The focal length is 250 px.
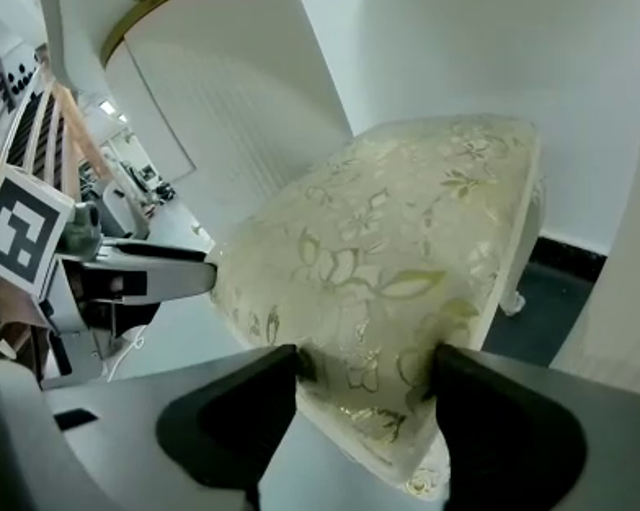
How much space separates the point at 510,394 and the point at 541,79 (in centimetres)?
45.7

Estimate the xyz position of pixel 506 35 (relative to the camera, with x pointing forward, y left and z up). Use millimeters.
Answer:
(226, -273, 341)

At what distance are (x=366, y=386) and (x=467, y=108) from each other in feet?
1.69

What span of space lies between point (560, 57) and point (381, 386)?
464 millimetres

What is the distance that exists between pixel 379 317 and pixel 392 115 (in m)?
0.58

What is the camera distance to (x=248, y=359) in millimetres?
85

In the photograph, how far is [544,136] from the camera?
11.30 inches

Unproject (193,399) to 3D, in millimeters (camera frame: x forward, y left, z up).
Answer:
(56, 32, -35)

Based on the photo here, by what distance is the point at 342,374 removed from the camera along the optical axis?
4.21 inches

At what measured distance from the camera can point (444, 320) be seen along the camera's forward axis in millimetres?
97

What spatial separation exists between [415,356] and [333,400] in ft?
0.14

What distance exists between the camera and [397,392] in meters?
0.10

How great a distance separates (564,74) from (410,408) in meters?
0.46

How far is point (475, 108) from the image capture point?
36.3cm

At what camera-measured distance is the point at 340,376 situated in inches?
4.21

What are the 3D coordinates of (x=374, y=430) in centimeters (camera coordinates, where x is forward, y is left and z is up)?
(9.9, -2.2, -8.0)

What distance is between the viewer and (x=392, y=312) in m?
0.11

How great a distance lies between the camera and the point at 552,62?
199 mm
